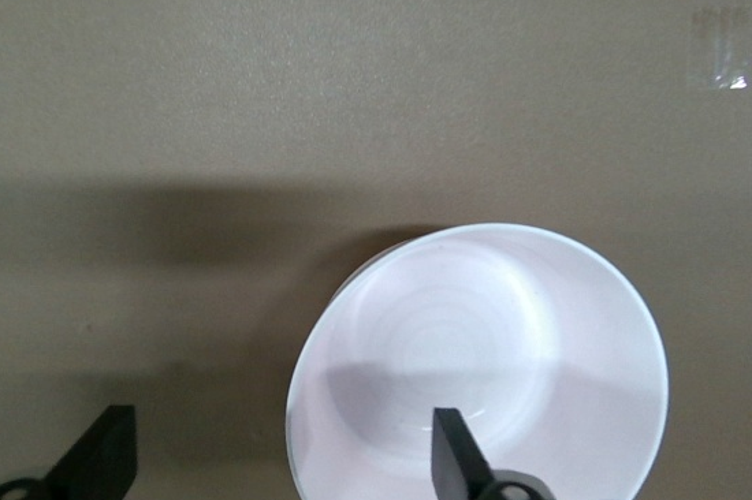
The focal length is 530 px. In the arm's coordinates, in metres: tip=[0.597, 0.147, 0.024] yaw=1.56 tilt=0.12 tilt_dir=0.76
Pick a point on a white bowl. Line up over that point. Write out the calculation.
White bowl: at (501, 323)
Spot straight below the gripper: (285, 420)
Error right in the picture ≈ 0.084 m
Error up in the picture ≈ 0.014 m
Picture right, in the arm's axes = (cos(yaw), sin(yaw)) = (cos(1.56), sin(1.56)) = (0.011, 1.000)
Picture up, in the arm's axes = (-sin(yaw), cos(yaw)) = (-1.000, 0.011)
Move = error right * picture right + error up * picture up = 0.084 * (0.011, 1.000) + 0.014 * (-1.000, 0.011) = (-0.013, 0.084) m
Goal = tip + move = (0.597, 0.147) + (-0.013, 0.084) = (0.584, 0.231) m
Distance to move = sqrt((-0.013)^2 + 0.084^2) = 0.085 m
Lined up before moving (within 0.02 m)? 0.085 >= 0.02, so no
